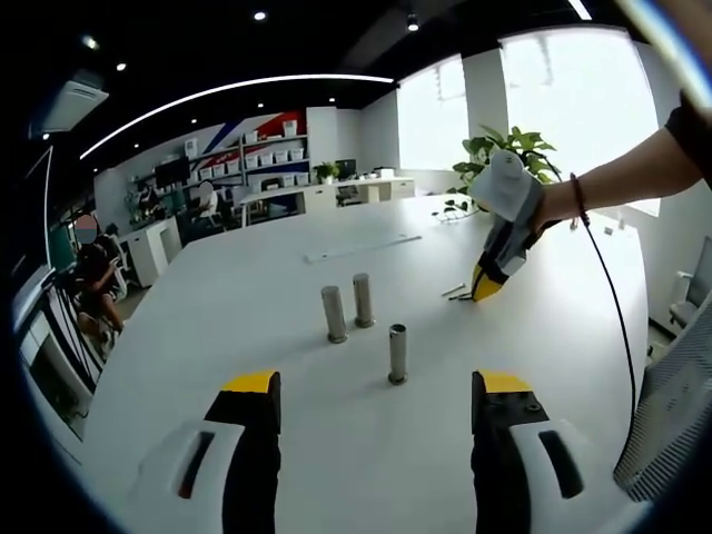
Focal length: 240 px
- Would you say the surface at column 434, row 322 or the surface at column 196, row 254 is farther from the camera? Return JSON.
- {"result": "surface at column 196, row 254"}
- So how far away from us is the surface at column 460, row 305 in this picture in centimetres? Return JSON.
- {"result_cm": 31.1}
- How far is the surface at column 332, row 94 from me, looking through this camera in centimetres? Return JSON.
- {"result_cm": 439.1}
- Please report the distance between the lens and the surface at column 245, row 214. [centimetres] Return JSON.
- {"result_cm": 265.4}
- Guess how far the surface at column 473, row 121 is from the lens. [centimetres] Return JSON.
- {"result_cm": 236.5}
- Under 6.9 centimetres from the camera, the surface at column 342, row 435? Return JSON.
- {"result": false}
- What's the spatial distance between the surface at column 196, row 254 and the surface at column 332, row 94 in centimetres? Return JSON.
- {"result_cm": 560.2}
